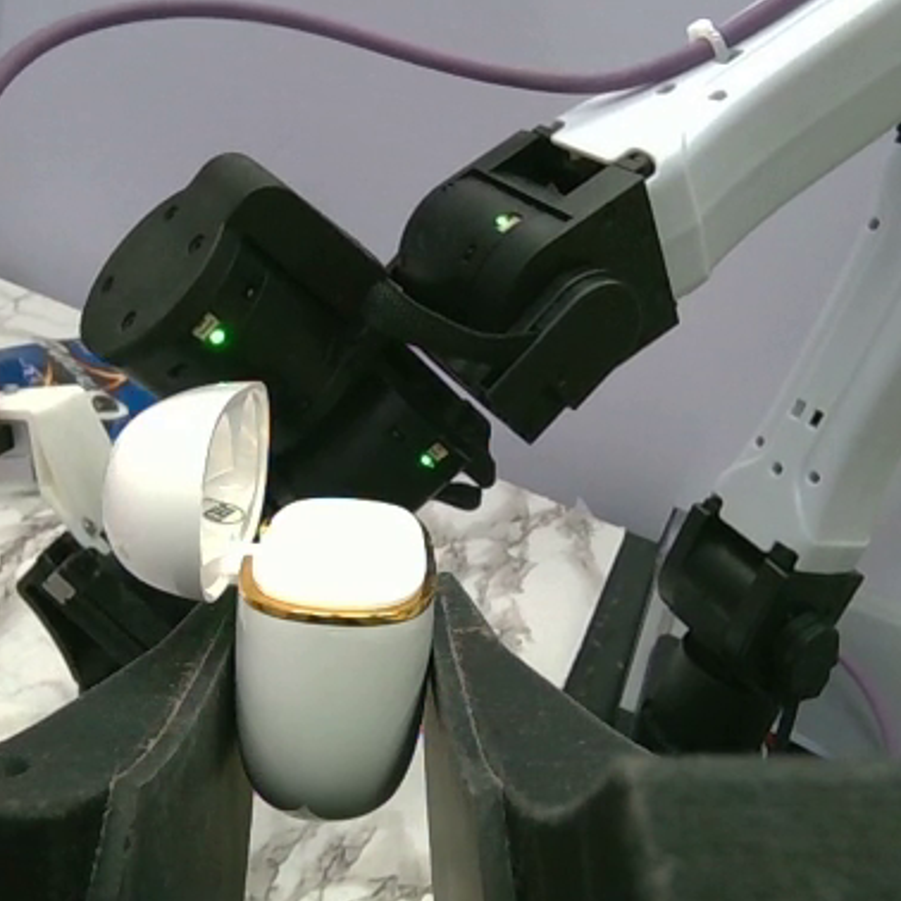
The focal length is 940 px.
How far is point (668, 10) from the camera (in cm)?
66.9
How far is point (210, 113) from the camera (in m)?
0.835
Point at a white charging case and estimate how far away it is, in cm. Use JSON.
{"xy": [337, 580], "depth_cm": 10.8}
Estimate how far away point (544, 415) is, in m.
0.287
